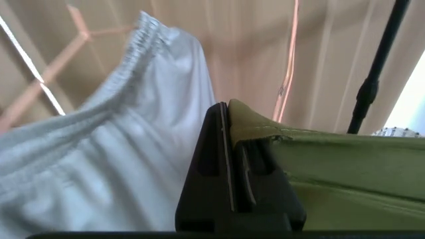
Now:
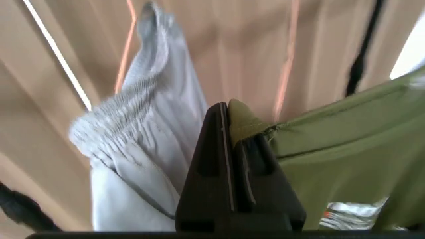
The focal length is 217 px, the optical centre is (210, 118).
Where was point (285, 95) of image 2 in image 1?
[286, 113]
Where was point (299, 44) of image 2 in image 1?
[301, 60]
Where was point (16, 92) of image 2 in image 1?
out of view
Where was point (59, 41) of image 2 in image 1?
[29, 52]
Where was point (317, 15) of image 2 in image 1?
[322, 29]
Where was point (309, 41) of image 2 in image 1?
[313, 56]
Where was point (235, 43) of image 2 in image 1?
[231, 57]
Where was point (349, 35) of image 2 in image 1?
[356, 51]
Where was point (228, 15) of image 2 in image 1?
[224, 27]
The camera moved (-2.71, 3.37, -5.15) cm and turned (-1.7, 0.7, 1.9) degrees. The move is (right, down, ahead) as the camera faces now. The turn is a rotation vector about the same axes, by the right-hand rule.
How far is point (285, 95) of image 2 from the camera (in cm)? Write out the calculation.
Match in image 1: (286, 113)
Lens distortion: small
Without the rotation = (286, 113) rotated by (1.7, -0.7, -1.9) degrees = (283, 104)
Disparity in y = 104 - 95 = 9 px, too small to triangulate
Depth: about 75.4 cm
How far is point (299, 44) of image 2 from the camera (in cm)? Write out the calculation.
Match in image 1: (301, 60)
Lens distortion: small
Without the rotation = (301, 60) rotated by (1.7, -0.7, -1.9) degrees = (297, 50)
Disparity in y = 50 - 44 = 6 px, too small to triangulate
Depth: about 65.5 cm
